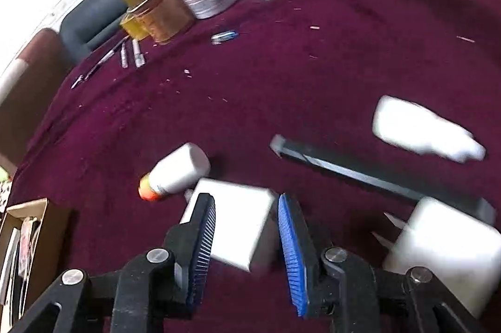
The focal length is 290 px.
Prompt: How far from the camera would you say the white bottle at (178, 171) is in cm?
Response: 22 cm

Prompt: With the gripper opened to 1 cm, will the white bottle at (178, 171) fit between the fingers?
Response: no

